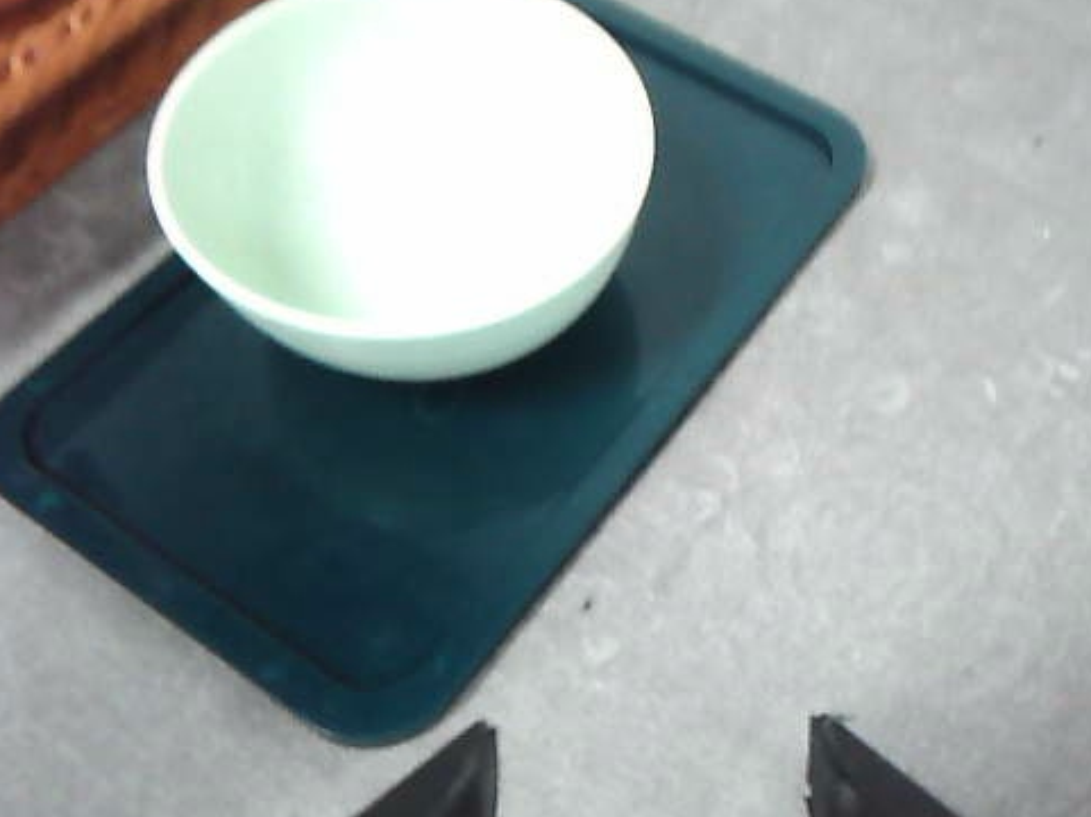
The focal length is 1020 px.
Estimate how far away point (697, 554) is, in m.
0.295
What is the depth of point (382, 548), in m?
0.289
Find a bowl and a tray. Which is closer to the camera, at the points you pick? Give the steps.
Bowl: at (402, 157), depth ≈ 32.9 cm
Tray: at (343, 532), depth ≈ 29.1 cm
Compare the depths: 29.1 < 32.9
Answer: tray
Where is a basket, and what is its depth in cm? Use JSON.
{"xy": [60, 69], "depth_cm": 28.2}
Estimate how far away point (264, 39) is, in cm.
29.4
